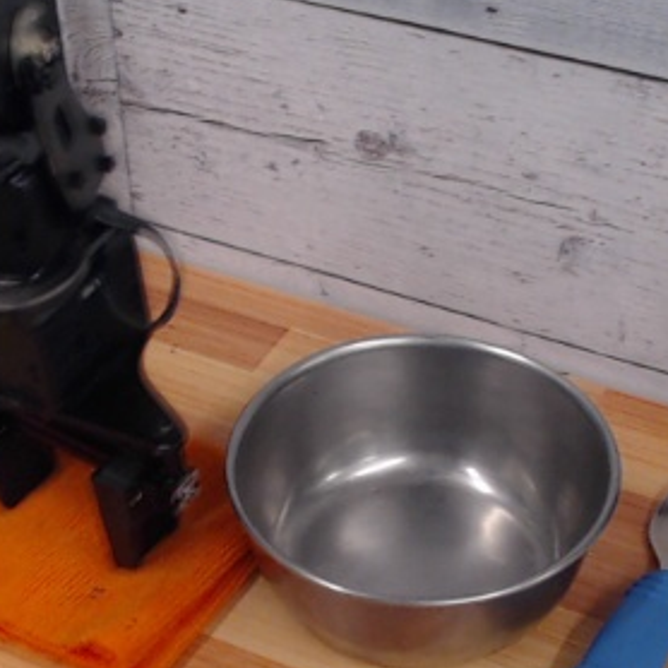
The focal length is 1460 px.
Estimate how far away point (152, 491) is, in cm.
44.0
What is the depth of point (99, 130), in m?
0.413
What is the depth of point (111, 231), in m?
0.428
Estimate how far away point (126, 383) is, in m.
0.446
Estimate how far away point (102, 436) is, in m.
0.431
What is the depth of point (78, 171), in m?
0.398
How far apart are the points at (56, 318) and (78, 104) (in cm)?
6.0
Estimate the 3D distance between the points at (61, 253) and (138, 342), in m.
0.049
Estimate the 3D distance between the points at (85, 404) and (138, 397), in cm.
1.6
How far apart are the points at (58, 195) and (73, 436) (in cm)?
8.4
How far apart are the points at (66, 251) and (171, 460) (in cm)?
6.7
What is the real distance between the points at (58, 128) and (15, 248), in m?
0.037
